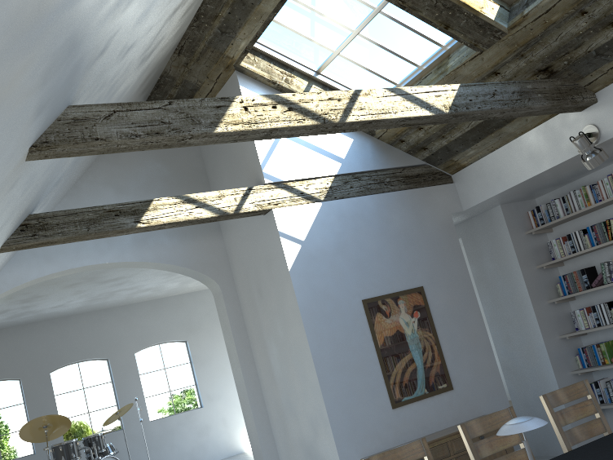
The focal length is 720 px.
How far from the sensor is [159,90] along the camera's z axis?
755 centimetres

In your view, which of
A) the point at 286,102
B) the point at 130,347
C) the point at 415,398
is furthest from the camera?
the point at 130,347

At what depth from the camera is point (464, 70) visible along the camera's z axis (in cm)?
622

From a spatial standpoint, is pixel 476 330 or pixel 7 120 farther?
pixel 476 330

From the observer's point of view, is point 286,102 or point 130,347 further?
point 130,347

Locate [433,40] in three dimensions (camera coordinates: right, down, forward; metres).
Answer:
(1.11, -1.66, 6.40)

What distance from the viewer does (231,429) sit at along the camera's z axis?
1249cm

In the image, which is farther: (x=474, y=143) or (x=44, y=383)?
(x=44, y=383)

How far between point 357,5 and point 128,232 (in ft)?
9.04

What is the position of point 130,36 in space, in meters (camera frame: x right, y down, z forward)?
(-1.03, -1.13, 4.24)

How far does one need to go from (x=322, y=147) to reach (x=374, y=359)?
212 centimetres

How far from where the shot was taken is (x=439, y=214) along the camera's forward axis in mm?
7555

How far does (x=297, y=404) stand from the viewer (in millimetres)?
6818

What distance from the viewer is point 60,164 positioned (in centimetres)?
535

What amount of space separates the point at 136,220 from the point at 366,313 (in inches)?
90.1

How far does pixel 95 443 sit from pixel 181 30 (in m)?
5.91

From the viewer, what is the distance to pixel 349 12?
6.33m

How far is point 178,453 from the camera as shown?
39.3 ft

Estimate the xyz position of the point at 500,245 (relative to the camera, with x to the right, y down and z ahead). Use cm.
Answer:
(216, 18, 806)

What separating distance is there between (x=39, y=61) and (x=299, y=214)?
13.5ft

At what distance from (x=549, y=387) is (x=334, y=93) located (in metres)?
4.54

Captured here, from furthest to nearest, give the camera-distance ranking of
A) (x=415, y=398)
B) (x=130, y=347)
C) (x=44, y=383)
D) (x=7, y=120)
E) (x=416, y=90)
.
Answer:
(x=130, y=347) → (x=44, y=383) → (x=415, y=398) → (x=416, y=90) → (x=7, y=120)

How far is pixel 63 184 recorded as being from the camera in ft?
20.9
